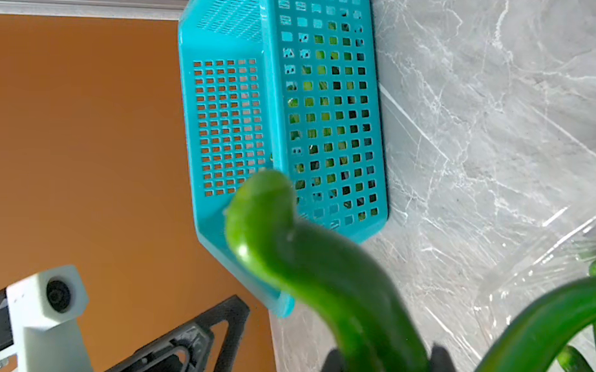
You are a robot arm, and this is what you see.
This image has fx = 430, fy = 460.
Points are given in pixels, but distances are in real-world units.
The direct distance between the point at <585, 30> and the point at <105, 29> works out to 74 cm.
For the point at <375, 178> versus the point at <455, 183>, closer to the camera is the point at <455, 183>.
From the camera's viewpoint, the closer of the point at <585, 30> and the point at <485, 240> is the point at <585, 30>.
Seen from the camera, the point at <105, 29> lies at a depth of 76 cm.
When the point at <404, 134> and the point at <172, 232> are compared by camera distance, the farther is the point at <172, 232>.
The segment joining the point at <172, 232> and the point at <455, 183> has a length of 56 cm.
